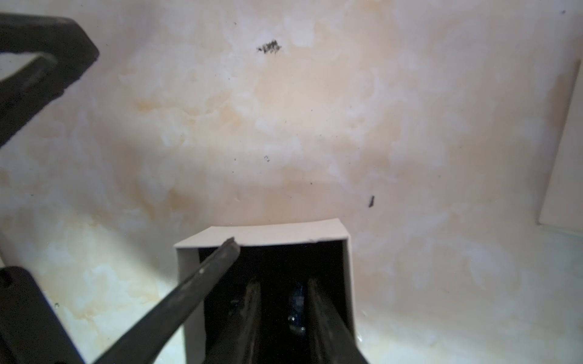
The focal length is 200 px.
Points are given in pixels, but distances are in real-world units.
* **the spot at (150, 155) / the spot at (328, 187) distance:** 4.3 inches
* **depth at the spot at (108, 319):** 5.1 inches
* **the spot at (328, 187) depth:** 4.4 inches
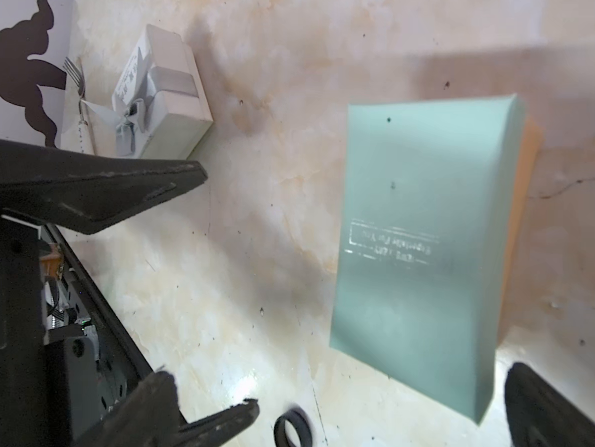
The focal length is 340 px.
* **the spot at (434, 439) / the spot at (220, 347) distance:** 6.2 inches
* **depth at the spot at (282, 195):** 7.9 inches
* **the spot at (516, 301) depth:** 4.5 inches
